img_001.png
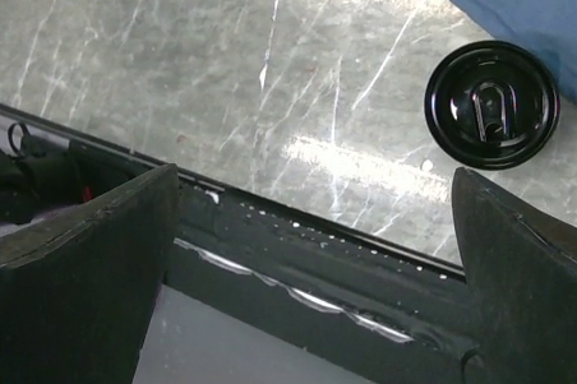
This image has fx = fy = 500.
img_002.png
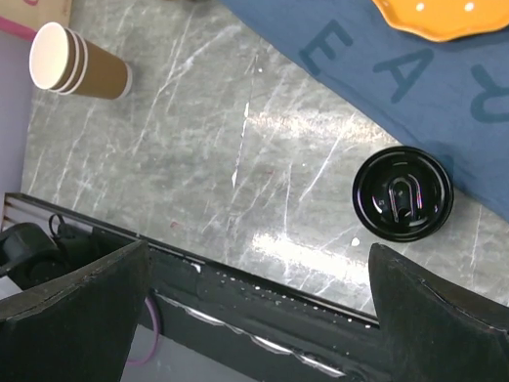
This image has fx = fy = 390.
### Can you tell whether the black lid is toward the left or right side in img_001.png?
right

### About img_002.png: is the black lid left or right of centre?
right

